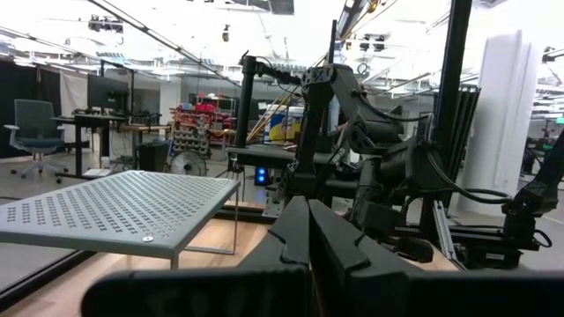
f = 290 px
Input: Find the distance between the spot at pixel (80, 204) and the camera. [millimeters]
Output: ~351 millimeters
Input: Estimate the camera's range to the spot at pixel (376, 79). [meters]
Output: ~4.48 meters
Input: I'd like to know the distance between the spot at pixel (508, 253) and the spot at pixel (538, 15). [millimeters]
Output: ~3840 millimeters
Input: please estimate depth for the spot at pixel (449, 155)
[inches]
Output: ~29 inches
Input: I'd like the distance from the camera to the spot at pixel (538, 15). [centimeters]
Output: ~318 centimeters
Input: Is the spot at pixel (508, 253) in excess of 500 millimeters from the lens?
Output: yes
